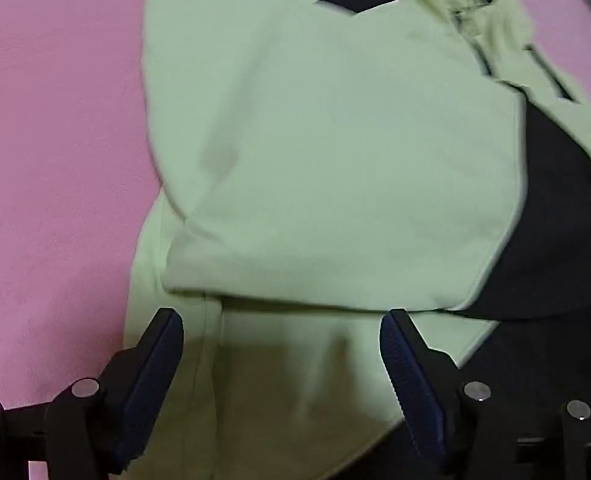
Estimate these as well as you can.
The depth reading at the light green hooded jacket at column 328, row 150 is 17 centimetres.
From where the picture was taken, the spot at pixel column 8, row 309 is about 12 centimetres away.
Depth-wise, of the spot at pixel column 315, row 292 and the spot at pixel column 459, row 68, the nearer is the spot at pixel column 315, row 292.
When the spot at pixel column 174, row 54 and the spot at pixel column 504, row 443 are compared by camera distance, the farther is the spot at pixel column 174, row 54.
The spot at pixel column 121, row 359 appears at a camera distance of 8 centimetres.
